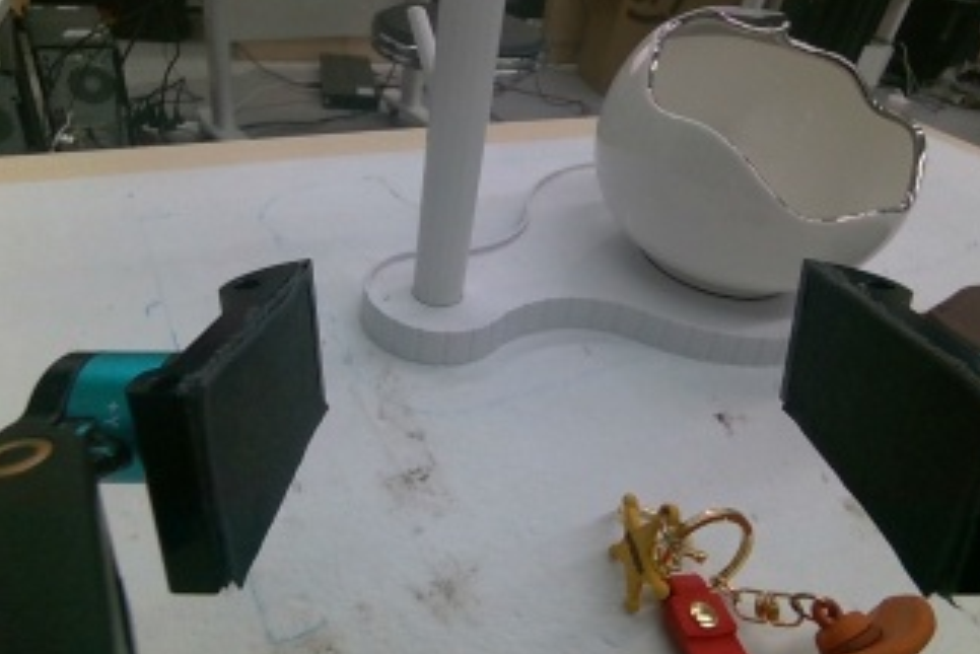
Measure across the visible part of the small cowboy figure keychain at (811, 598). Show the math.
Actual size ~ 7.8 cm
Edges: (625, 571), (932, 616)
Size in pixels = sqrt((932 - 625)**2 + (616 - 571)**2) = 310 px
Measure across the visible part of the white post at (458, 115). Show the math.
Actual size ~ 1.9 cm
Edges: (430, 112), (487, 120)
Size in pixels = sqrt((487 - 430)**2 + (120 - 112)**2) = 58 px
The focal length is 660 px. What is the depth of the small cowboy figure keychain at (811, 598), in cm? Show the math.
Distance = focal length * actual size / size in pixels = 660 * 7.8 / 310 = 16.6 cm
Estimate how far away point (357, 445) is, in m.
0.21
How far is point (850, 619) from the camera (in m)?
0.17
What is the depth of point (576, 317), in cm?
27.9
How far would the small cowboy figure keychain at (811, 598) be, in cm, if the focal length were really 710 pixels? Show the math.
Distance = focal length * actual size / size in pixels = 710 * 7.8 / 310 = 17.9 cm
